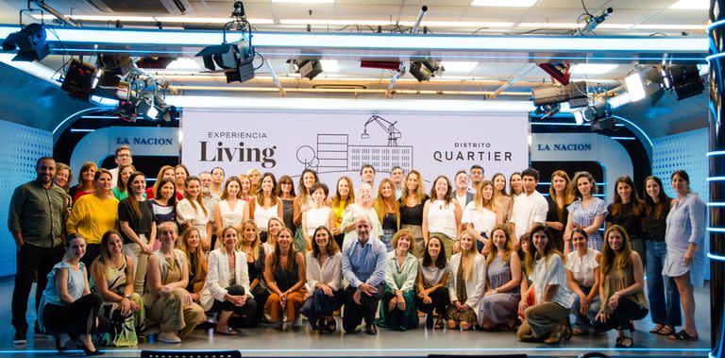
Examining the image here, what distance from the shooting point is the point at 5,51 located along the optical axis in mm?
4922

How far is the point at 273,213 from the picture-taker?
6.42m

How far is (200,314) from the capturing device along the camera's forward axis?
16.8ft

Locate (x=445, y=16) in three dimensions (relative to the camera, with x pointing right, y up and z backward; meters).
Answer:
(0.95, 1.86, -7.12)

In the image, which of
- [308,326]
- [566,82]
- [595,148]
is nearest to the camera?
[308,326]

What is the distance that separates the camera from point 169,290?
198 inches

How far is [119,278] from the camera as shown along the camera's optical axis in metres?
4.96

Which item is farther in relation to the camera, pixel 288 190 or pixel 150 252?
pixel 288 190

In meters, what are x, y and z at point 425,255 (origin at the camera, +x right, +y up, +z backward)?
(0.60, -0.73, -5.91)

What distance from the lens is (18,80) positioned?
8875mm

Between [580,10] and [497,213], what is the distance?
2469mm

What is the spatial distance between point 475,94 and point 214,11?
560 centimetres

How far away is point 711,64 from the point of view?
355 centimetres

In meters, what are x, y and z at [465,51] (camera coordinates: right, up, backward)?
(0.84, 1.04, -5.07)

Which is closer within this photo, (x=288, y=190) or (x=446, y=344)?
(x=446, y=344)

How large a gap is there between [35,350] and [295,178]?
188 inches

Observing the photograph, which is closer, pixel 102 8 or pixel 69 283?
pixel 69 283

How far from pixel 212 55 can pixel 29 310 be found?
3.51 m

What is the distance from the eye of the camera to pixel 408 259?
5824 millimetres

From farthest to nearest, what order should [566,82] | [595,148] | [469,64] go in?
[595,148], [469,64], [566,82]

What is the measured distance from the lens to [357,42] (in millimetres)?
4965

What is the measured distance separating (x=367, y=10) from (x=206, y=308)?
145 inches

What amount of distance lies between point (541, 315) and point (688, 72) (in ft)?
11.3
